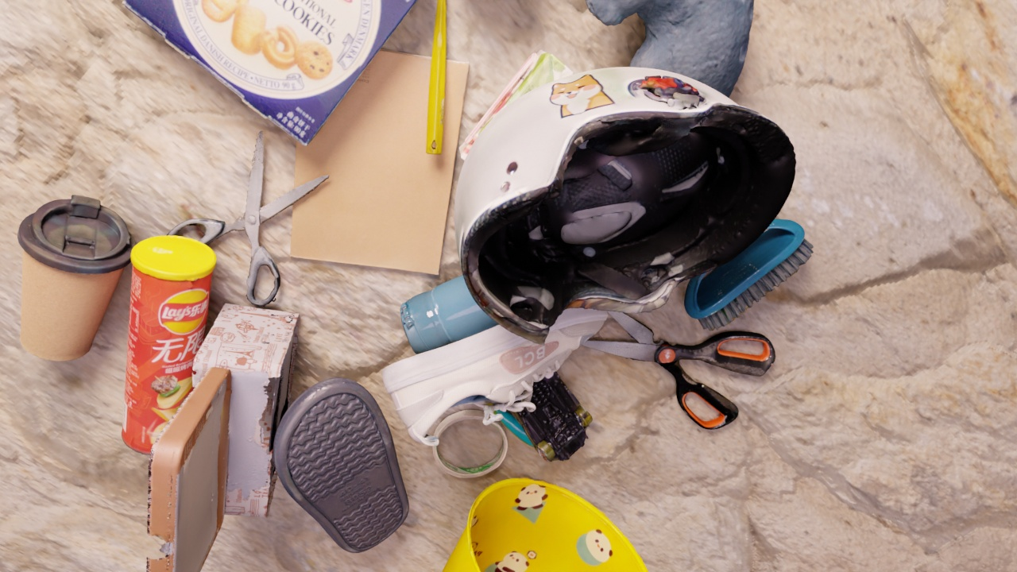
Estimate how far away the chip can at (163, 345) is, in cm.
70.7
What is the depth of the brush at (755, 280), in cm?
75.3
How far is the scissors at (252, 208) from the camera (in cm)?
70.0
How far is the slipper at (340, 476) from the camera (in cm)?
74.9
